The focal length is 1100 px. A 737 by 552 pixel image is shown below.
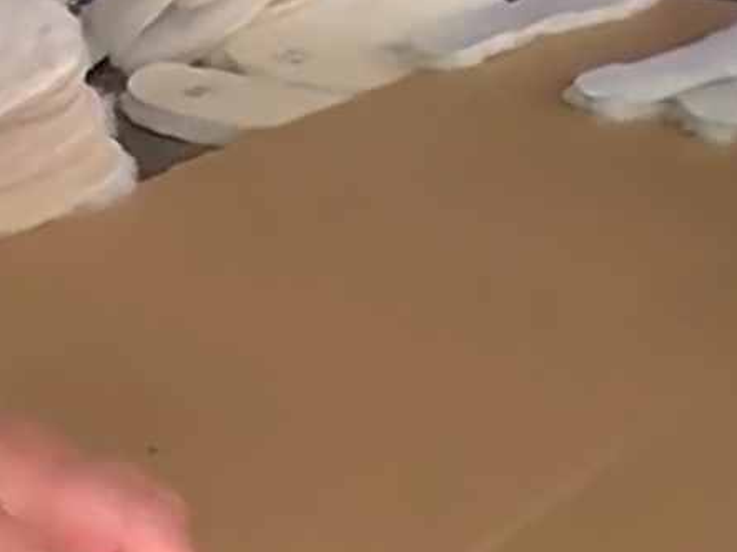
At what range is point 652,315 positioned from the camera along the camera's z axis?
614 mm

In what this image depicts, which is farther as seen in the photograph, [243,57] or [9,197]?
[243,57]

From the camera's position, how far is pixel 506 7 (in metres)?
1.024

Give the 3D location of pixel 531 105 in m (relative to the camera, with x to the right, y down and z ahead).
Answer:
(0.123, -0.129, 0.823)

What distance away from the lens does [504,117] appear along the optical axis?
82.1cm

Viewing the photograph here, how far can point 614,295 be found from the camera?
0.637 metres

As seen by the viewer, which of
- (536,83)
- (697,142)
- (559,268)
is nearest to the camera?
(559,268)

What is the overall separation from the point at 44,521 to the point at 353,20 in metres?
0.780

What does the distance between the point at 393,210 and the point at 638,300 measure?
19.2cm

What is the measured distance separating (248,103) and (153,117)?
0.074 metres

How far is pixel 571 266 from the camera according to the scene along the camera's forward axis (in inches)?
26.38

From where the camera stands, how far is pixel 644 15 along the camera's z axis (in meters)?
0.964

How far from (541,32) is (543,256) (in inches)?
12.22

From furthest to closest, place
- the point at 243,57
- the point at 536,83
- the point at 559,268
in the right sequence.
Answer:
1. the point at 243,57
2. the point at 536,83
3. the point at 559,268

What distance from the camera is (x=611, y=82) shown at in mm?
785

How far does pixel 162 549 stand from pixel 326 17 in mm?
787

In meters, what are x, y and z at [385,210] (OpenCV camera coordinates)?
(0.011, -0.045, 0.748)

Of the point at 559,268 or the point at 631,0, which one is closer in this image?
the point at 559,268

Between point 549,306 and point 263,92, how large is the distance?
1.166ft

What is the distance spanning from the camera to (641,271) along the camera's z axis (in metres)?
0.641

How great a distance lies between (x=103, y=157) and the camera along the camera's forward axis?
2.467 feet

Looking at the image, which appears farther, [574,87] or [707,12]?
[707,12]

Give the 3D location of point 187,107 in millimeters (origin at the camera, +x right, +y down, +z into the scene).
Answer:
(-142, -133, 876)
